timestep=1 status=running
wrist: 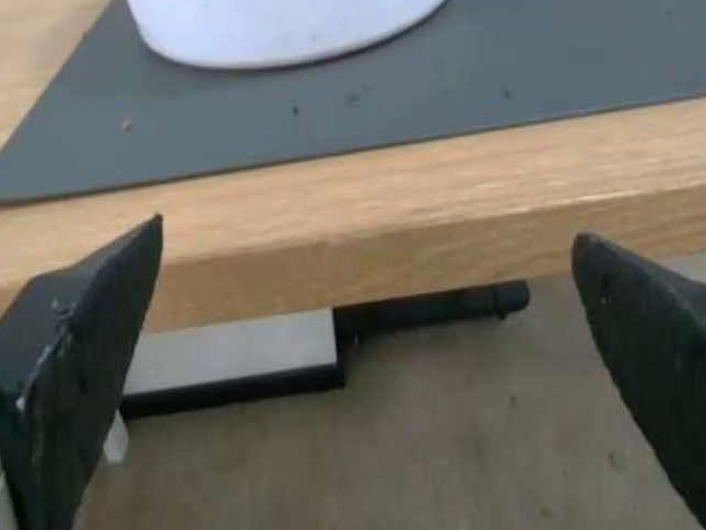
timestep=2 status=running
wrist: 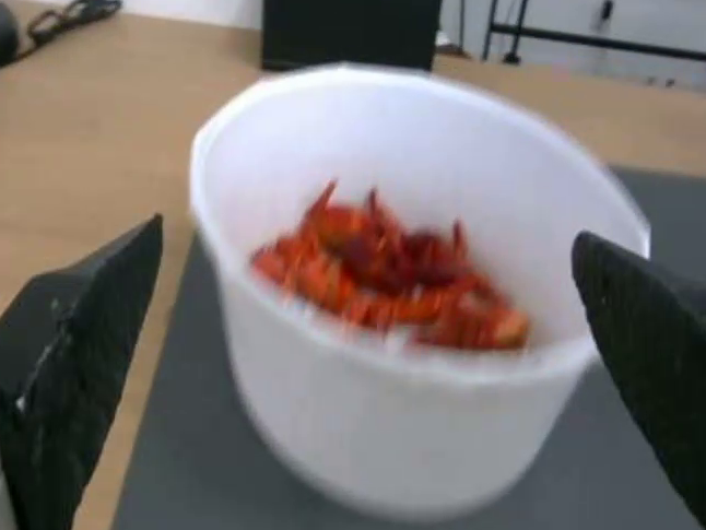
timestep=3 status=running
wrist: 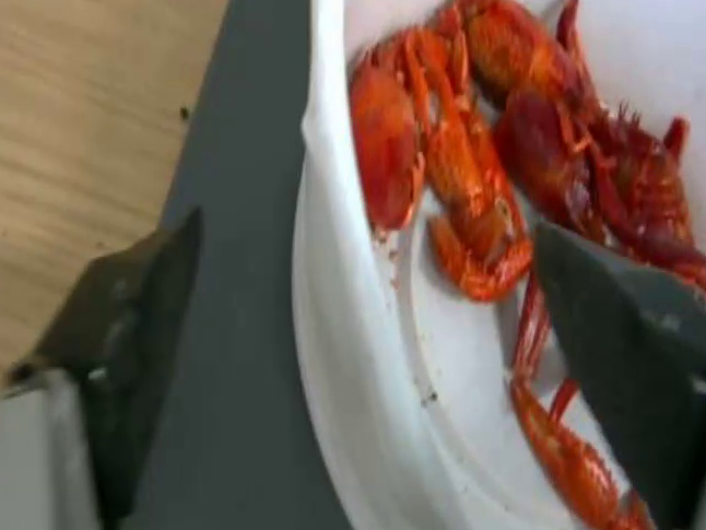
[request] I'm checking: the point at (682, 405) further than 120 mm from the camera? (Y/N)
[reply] N
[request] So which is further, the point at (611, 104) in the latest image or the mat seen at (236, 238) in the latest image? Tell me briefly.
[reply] The point at (611, 104) in the latest image sits farther back.
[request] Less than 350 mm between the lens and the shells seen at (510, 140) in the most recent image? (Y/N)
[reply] Y
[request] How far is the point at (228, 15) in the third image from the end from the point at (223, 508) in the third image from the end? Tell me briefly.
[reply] Somewhere around 886 mm.
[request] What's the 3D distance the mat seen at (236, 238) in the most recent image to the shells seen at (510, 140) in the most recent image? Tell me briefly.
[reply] Somewhere around 102 mm.
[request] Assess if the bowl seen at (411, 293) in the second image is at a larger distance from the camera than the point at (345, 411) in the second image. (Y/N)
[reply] Y
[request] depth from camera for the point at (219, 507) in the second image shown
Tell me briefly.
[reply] Roughly 262 mm.
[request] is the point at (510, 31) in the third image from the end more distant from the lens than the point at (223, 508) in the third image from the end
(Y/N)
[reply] N
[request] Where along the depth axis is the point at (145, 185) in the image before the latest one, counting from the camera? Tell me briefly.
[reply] Looks like 438 mm.
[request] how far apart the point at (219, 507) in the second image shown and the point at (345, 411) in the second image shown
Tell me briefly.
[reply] Around 88 mm, point to point.
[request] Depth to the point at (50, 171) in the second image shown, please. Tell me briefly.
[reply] 433 mm, roughly.
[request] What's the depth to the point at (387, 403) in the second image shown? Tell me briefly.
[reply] I'd estimate 212 mm.
